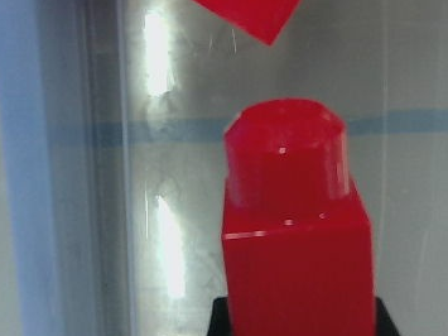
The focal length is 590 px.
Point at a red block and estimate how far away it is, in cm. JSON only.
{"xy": [297, 230], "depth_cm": 11.7}
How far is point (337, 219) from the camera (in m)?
0.12
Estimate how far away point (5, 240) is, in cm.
17.0
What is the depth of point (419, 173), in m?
0.24
